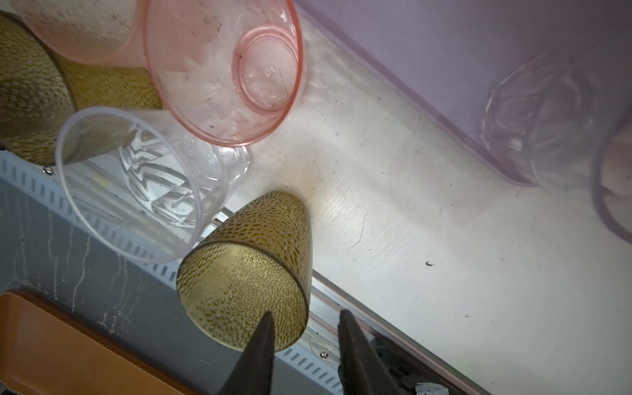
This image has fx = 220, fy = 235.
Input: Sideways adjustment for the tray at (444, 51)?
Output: 9.4 centimetres right, roughly.
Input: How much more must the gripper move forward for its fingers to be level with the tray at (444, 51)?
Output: 10.6 centimetres along the approach axis.
